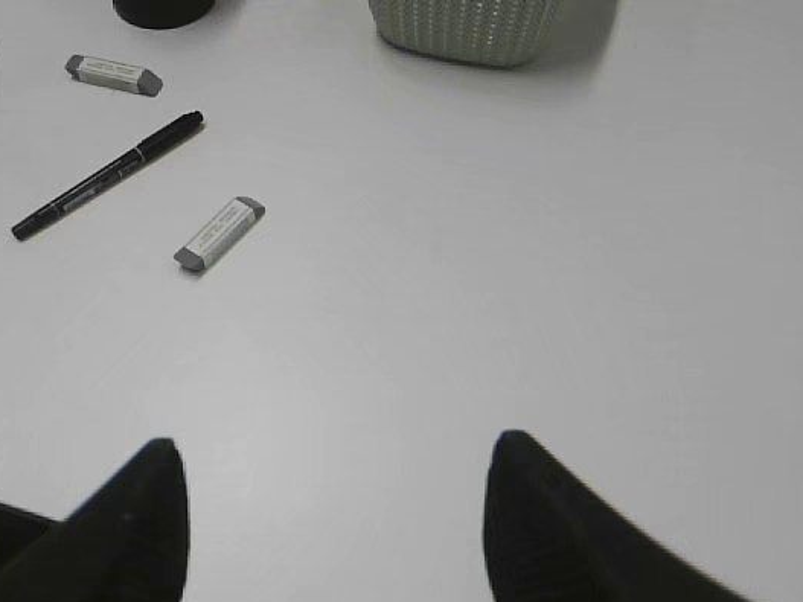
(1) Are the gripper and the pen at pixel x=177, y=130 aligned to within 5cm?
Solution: No.
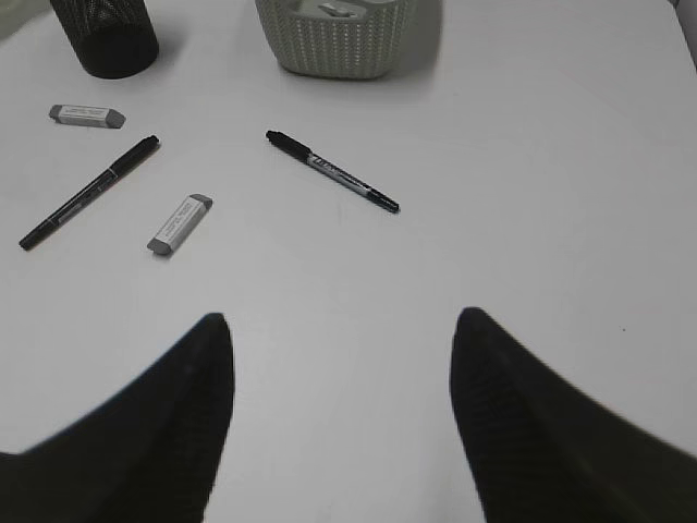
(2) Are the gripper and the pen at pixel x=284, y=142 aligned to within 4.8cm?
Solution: No.
